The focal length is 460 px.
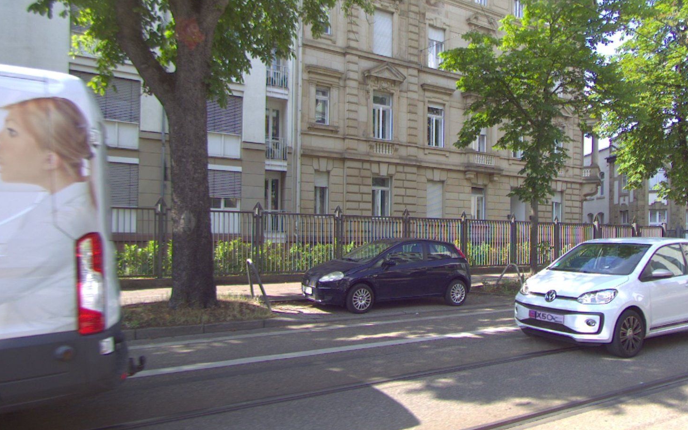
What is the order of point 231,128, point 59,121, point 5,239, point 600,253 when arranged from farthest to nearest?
1. point 231,128
2. point 600,253
3. point 59,121
4. point 5,239

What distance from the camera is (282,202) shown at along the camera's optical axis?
2027cm

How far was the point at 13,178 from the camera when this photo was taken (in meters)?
2.92

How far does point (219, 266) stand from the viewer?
13.1 m

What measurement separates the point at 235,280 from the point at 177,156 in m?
5.39

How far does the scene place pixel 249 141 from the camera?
1931 cm

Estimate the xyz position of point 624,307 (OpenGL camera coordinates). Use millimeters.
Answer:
(3664, -1153, -5824)

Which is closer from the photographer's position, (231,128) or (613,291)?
(613,291)

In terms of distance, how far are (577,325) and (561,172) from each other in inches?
979

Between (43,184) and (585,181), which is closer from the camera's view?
(43,184)

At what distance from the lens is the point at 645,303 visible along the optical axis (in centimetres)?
582

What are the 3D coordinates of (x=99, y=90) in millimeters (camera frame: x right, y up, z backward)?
(-1629, 796, -3235)

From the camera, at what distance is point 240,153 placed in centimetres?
1918

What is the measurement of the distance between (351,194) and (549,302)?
51.1 ft

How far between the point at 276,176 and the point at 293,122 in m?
2.37

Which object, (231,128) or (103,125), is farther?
(231,128)

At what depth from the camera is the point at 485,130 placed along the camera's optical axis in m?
25.3

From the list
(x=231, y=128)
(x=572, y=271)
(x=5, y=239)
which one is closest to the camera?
(x=5, y=239)

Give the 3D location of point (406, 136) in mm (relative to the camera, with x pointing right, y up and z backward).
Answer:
(3091, 3666, -22699)

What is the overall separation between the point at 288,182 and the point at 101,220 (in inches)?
672

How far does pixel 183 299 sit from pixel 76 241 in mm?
5451

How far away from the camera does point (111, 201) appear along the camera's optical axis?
318 cm

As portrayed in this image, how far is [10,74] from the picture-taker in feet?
9.76
